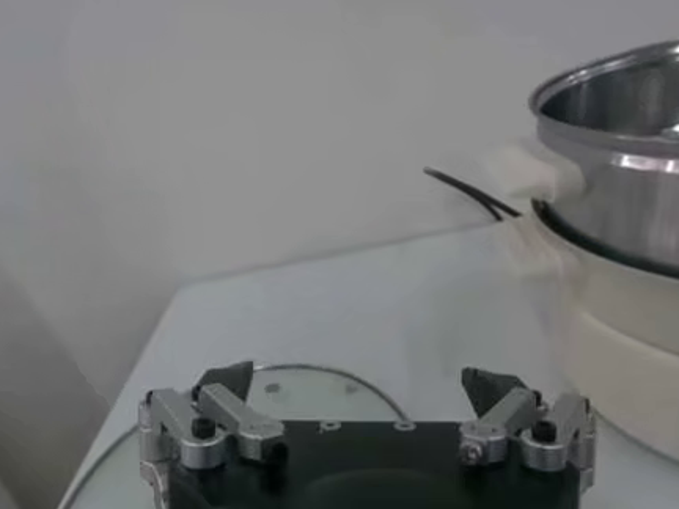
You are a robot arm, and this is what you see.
The z-distance from the camera to pixel (38, 351) is 77.9cm.
Between pixel (587, 270) and pixel (172, 55), the nearer to the camera turns out to be pixel (587, 270).
Of pixel (121, 379) and pixel (373, 151), the one sitting further away is pixel (121, 379).
